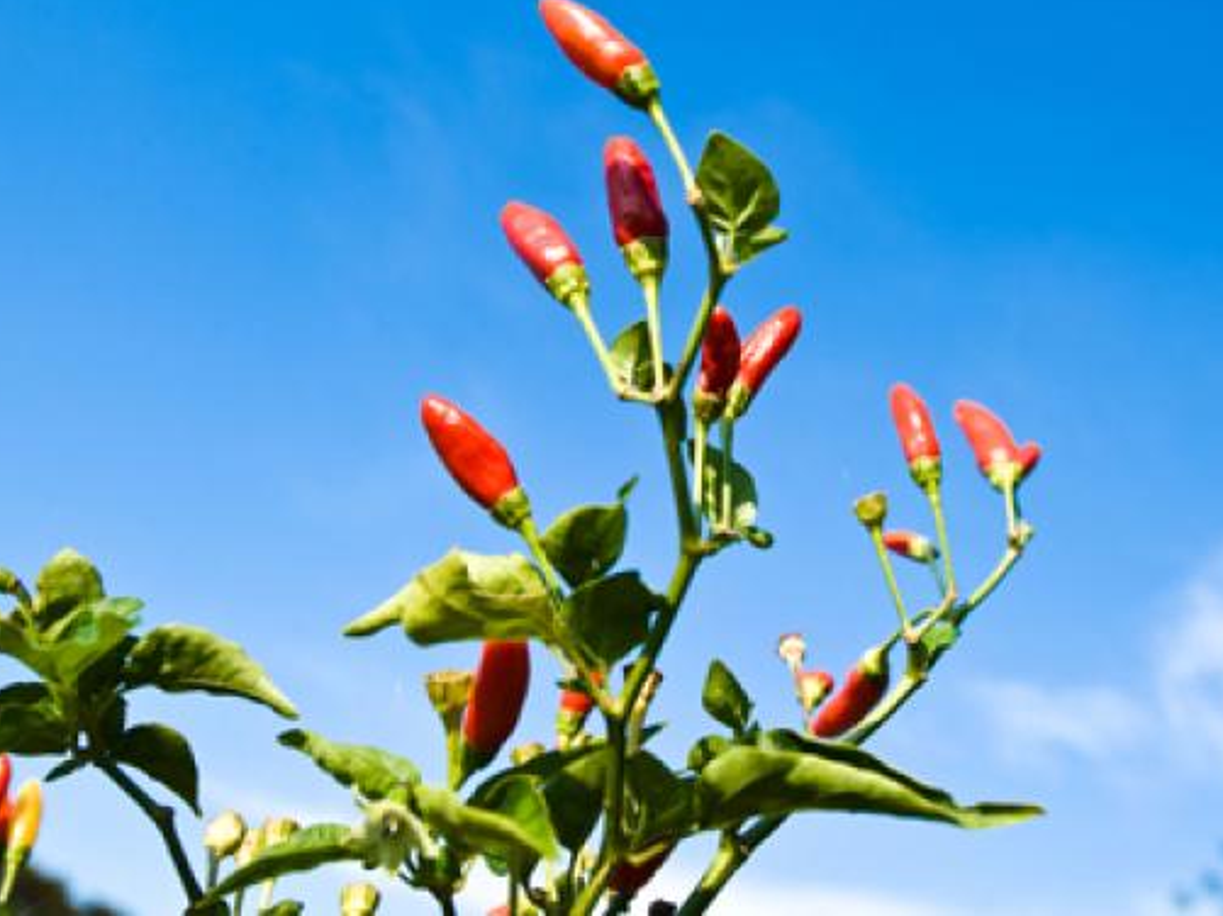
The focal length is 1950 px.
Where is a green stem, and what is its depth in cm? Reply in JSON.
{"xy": [941, 544], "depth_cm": 32.8}
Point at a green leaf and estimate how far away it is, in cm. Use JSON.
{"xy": [827, 785], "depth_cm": 26.7}
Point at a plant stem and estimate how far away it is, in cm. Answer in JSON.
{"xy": [159, 822], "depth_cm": 29.2}
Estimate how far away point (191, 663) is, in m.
0.29
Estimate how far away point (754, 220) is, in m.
0.28
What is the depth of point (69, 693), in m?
0.28
